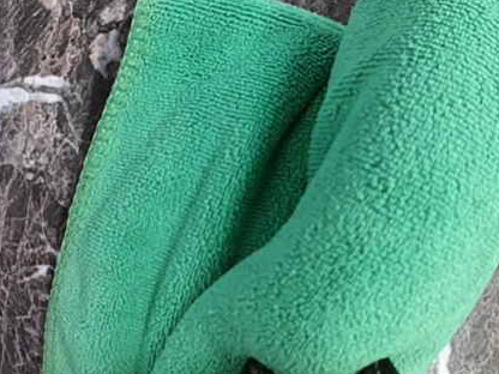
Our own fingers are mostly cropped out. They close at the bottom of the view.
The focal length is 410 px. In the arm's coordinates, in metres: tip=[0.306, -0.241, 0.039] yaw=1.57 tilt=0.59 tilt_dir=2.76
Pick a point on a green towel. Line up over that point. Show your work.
Green towel: at (331, 199)
Spot straight below the gripper: (318, 369)
Gap right in the picture ~ -0.003 m
Gap up in the picture ~ 0.043 m
Picture right, in the arm's axes = (cos(yaw), sin(yaw)) = (cos(1.57), sin(1.57)) = (0.001, 1.000)
Picture up, in the arm's axes = (-sin(yaw), cos(yaw)) = (-1.000, 0.001)
Move = gap right * picture right + gap up * picture up = -0.003 * (0.001, 1.000) + 0.043 * (-1.000, 0.001) = (-0.043, -0.003) m
Target = tip + move = (0.306, -0.241) + (-0.043, -0.003) = (0.263, -0.244) m
Length of the move = sqrt((-0.043)**2 + (-0.003)**2) = 0.043 m
Lined up already (within 0.02 m)? 0.043 >= 0.02, so no
